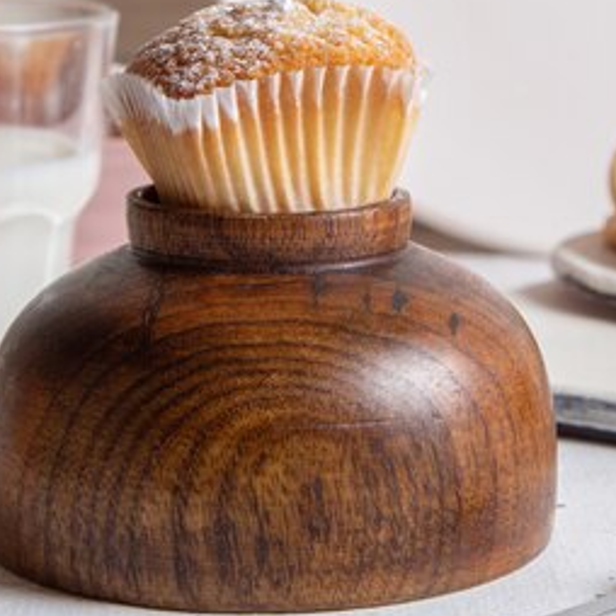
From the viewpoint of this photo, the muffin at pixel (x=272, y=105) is 64.8 cm away.
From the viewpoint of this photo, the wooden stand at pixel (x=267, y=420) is 63.8 cm away.
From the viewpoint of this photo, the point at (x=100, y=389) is 64.9 cm away.
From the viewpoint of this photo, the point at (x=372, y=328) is 65.2 cm away.
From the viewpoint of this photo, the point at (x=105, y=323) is 65.6 cm away.
